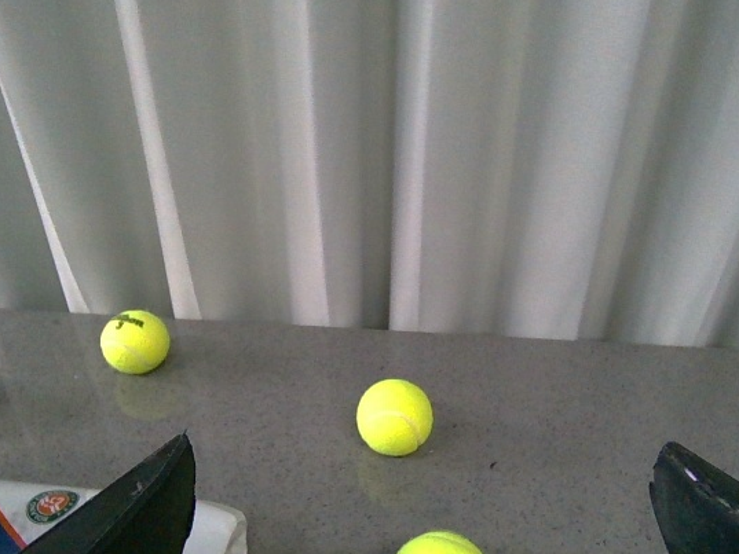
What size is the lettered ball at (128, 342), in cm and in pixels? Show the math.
True span ≈ 6.9 cm
Edge pixels: (101, 342), (169, 342)
Apparent span = 169 - 101 = 68 px
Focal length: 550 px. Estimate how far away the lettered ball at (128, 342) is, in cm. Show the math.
Depth = focal length * true span / apparent span = 550 * 6.9 / 68 = 55.8 cm
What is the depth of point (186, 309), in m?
0.71
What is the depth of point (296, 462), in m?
0.49
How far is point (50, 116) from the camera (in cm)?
59.2
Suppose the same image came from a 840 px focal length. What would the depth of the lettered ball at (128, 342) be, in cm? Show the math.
Depth = focal length * true span / apparent span = 840 * 6.9 / 68 = 85.2 cm
